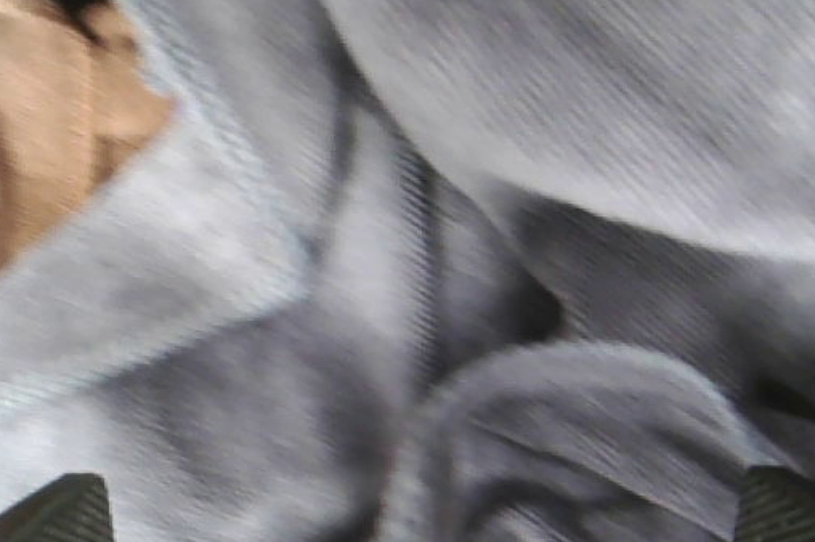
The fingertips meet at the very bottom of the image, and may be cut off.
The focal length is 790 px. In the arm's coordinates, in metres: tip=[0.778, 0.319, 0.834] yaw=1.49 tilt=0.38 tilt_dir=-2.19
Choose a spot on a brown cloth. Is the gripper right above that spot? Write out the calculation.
Brown cloth: pixel (32, 101)
Spot straight below the gripper: (423, 527)
Error right in the image ≈ -0.104 m
Error up in the image ≈ 0.068 m
Image right, in the arm's axes = (cos(yaw), sin(yaw)) = (cos(1.49), sin(1.49)) = (0.081, 0.997)
Image up, in the arm's axes = (-sin(yaw), cos(yaw)) = (-0.997, 0.081)
Move = error right · image right + error up · image up = -0.104 · (0.081, 0.997) + 0.068 · (-0.997, 0.081) = (-0.076, -0.098) m
New position = tip + move = (0.778, 0.319) + (-0.076, -0.098) = (0.702, 0.221) m
Length of the move = √((-0.076)² + (-0.098)²) = 0.124 m
Lined up (within 0.02 m)? 0.124 ≥ 0.02, so no
